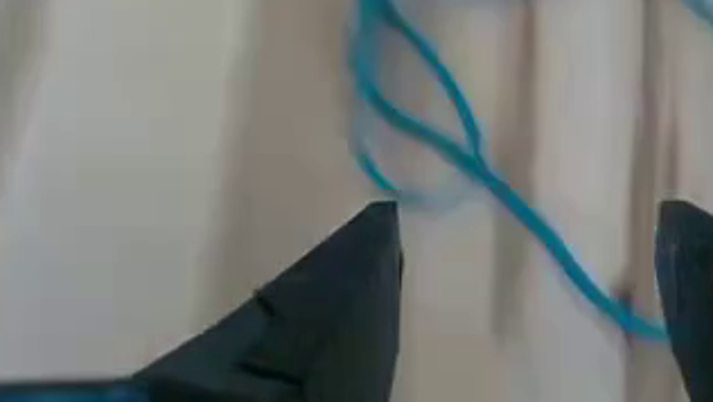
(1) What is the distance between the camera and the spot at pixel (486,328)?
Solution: 167 mm.
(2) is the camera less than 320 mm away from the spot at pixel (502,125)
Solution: Yes
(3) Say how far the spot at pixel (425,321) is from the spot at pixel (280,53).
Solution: Around 69 mm, point to point.
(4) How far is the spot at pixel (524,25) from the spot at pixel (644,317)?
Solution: 77 mm
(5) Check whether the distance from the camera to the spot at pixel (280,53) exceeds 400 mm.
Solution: No
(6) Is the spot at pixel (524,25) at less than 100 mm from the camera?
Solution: No
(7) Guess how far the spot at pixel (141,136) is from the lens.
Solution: That's 166 mm.
